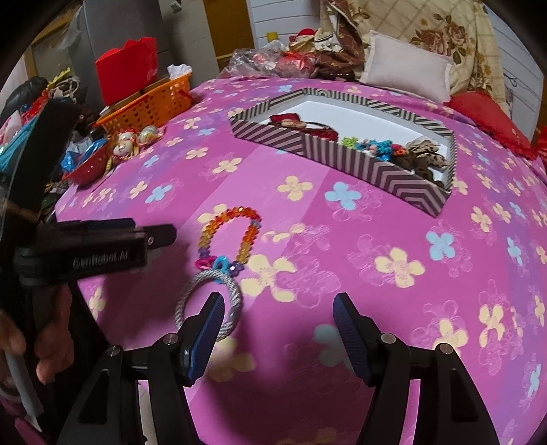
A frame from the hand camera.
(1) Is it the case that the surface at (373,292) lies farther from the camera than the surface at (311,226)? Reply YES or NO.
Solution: NO
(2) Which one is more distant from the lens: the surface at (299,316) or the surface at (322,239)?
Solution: The surface at (322,239)
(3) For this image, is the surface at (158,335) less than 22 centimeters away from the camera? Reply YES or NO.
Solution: YES
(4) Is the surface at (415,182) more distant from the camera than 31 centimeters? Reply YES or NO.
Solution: NO
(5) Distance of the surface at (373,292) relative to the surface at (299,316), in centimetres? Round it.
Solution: 6 centimeters
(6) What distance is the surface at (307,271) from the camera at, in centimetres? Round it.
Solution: 17 centimeters
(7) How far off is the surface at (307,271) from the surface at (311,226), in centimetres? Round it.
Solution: 5 centimeters
